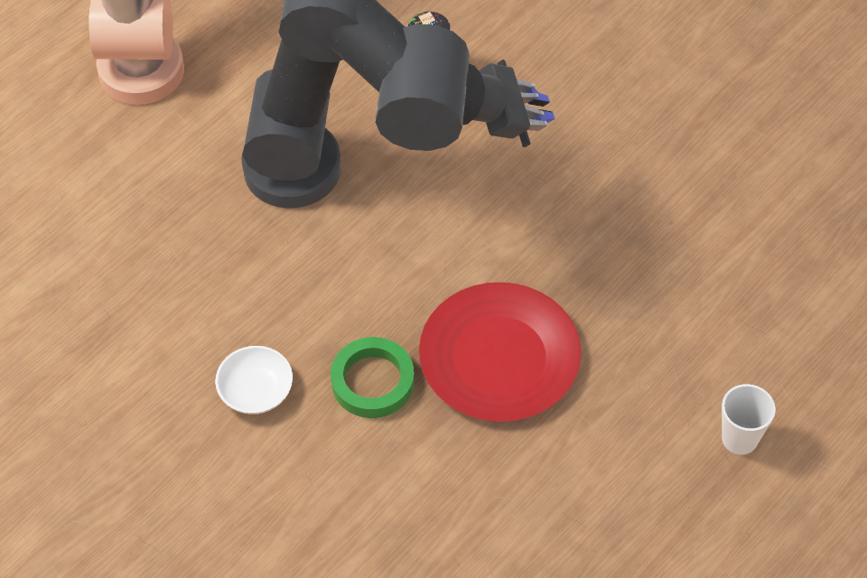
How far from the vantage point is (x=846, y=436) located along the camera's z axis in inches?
93.40

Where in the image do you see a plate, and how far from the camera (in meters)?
(499, 351), 2.442 meters

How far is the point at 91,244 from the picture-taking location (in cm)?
254.7

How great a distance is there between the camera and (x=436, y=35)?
7.350 ft

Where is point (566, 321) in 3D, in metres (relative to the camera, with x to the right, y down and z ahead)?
(0.178, 0.043, 2.451)

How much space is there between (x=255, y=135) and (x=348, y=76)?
289 millimetres

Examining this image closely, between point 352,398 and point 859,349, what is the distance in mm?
679

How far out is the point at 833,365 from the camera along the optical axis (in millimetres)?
2430

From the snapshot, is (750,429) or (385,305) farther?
(385,305)

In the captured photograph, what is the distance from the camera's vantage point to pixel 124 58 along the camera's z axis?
261.5 cm

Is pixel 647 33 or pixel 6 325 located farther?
pixel 647 33

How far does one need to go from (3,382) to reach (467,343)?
2.029 ft

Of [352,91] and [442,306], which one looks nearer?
[442,306]

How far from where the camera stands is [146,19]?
8.450 feet

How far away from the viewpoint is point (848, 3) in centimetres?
277.0

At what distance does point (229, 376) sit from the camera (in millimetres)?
2420

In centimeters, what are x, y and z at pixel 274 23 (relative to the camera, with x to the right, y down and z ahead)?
(-24.0, -39.9, 276.0)

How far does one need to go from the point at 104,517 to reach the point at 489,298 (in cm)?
58.6

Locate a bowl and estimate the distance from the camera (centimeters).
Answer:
(254, 379), 242.3 centimeters
